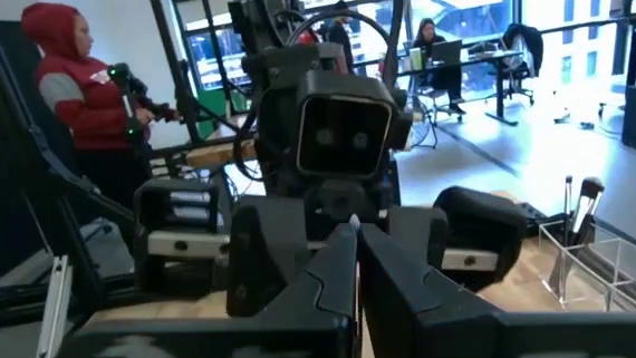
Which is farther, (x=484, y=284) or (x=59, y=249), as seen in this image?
(x=59, y=249)

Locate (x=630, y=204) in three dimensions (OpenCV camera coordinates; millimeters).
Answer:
(1822, 150, 2037)

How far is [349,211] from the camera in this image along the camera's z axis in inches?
7.36

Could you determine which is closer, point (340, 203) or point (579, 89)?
point (340, 203)

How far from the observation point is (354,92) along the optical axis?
0.17 meters

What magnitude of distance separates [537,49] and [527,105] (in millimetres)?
654

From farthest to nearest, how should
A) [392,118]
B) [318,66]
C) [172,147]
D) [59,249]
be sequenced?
[172,147] → [59,249] → [318,66] → [392,118]

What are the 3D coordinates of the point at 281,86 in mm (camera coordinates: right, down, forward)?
(-23, -59, 231)

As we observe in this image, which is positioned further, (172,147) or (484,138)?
(484,138)

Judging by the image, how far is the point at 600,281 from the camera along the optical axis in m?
0.38

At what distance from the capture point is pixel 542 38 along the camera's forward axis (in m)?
4.04

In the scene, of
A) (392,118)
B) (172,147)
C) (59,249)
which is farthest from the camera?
(172,147)

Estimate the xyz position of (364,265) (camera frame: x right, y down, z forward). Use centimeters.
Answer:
(1.2, 2.2, 9.2)

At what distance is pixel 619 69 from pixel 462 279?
4.74m

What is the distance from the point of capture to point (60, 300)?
530 millimetres

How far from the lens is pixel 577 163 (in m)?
2.67

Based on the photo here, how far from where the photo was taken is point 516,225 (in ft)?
0.58

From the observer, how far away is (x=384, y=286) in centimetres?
7.6

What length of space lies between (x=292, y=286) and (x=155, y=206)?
0.12 metres

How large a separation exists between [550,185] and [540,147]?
33.80 inches

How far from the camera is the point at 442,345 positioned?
0.166 feet

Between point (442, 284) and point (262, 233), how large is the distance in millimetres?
91

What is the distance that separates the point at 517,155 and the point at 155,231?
11.111 ft
